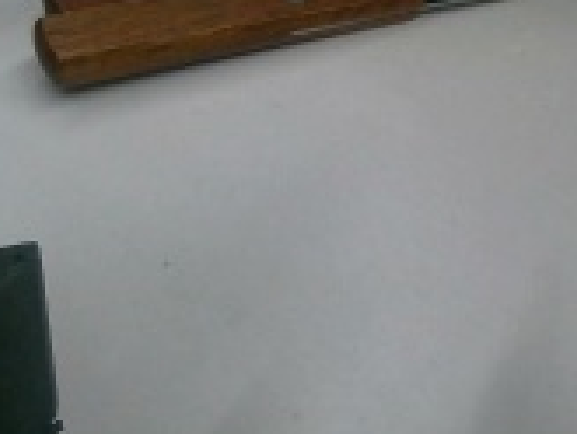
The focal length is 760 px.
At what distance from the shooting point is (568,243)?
0.549 feet

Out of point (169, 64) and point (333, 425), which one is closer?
point (333, 425)

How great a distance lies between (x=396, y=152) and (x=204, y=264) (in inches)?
2.16

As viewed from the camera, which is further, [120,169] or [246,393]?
[120,169]

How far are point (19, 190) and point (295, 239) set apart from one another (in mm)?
58

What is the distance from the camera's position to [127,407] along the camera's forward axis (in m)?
0.134

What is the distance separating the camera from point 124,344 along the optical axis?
142 millimetres

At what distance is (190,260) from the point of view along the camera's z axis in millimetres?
154

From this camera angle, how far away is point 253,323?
0.147 meters

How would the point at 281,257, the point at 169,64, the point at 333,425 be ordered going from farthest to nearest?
the point at 169,64 → the point at 281,257 → the point at 333,425

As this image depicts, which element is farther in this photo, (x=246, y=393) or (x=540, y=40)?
(x=540, y=40)

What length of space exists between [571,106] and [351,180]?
2.67 inches

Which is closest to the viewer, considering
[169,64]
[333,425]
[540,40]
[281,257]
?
[333,425]

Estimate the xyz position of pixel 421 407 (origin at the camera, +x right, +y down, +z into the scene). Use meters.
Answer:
(0.025, 0.035, 0.140)

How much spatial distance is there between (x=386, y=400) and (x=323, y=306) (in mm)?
23

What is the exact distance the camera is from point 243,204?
0.539ft

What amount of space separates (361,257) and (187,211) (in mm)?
38

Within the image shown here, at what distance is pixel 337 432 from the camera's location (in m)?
0.135

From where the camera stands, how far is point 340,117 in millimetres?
184

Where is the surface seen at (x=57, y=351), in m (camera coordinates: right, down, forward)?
(-0.041, 0.024, 0.139)

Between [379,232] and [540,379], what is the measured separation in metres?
0.045

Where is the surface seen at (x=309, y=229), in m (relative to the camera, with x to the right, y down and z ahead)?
(0.005, 0.003, 0.162)

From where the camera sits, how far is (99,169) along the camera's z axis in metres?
0.166
